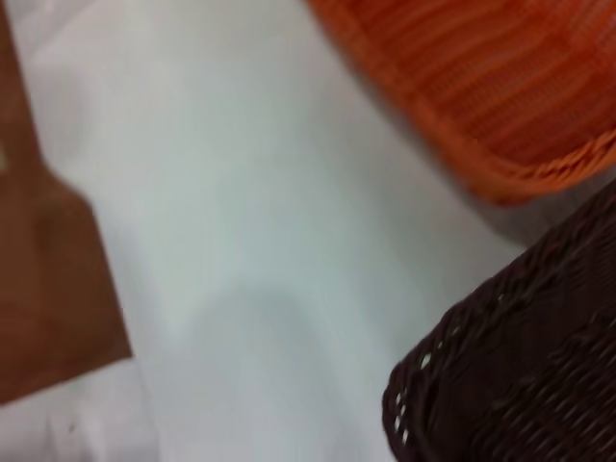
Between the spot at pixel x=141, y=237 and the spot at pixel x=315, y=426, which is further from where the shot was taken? the spot at pixel x=141, y=237
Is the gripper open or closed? It can't be told from this photo, as no gripper jaws can be clearly made out.
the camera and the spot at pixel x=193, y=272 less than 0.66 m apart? yes
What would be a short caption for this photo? Two woven baskets on a white surface
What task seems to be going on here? The photo doesn't make the task clear, though it may involve moving something into or out of a basket.
